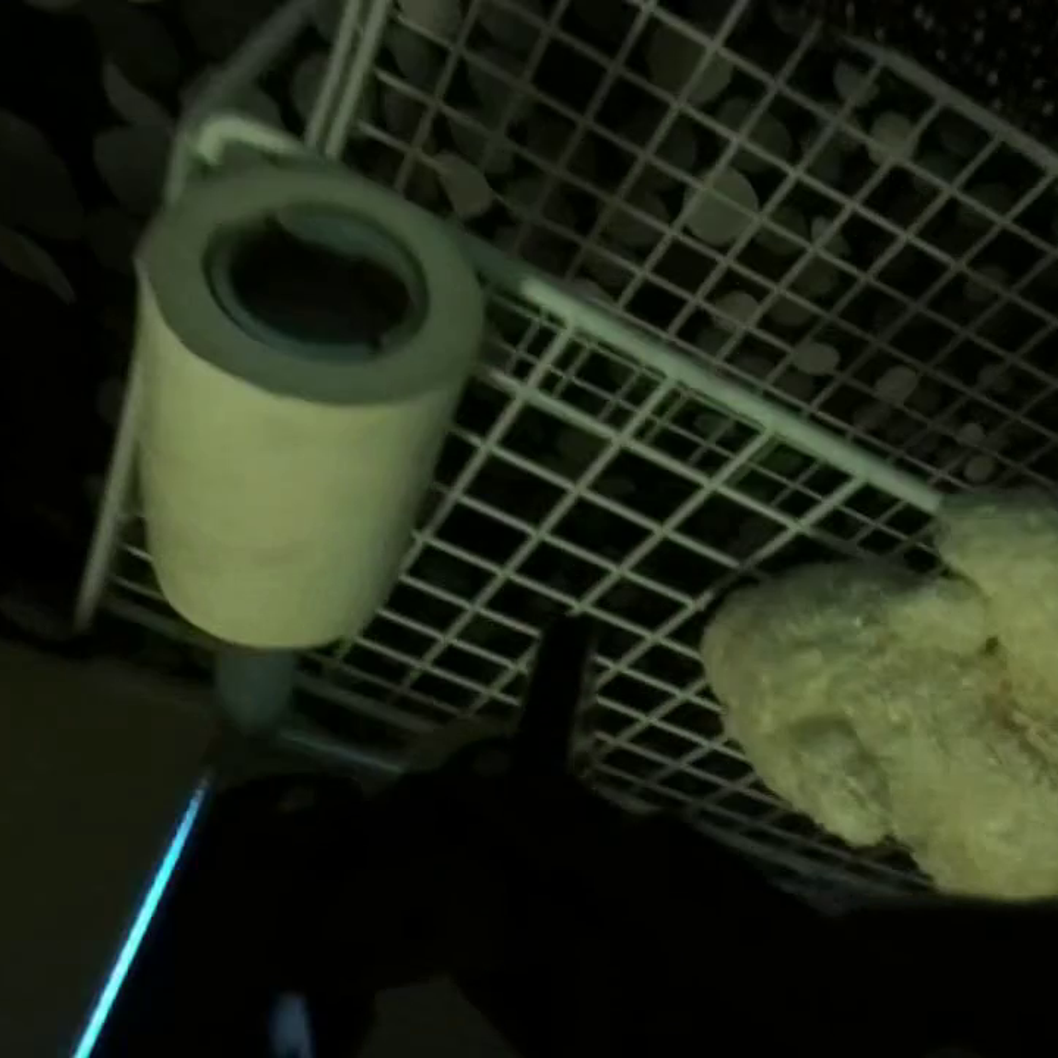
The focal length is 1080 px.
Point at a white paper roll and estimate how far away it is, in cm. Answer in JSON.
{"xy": [299, 394], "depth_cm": 20.2}
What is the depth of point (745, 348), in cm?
50.9
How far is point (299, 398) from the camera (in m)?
0.202
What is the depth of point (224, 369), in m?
0.199
